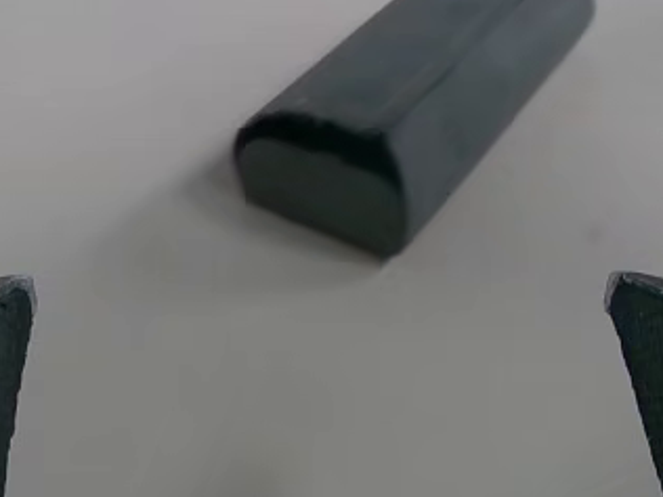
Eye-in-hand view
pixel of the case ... 416,99
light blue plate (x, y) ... No light blue plate in view.
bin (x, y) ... Not found.
